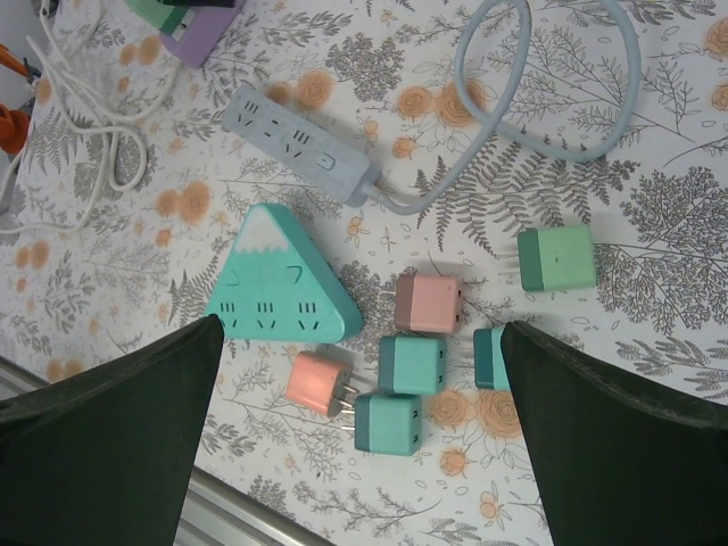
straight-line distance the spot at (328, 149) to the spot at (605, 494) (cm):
33.4
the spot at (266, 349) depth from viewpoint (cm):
41.4
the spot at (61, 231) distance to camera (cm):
57.7
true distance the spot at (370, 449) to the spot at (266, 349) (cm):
14.0
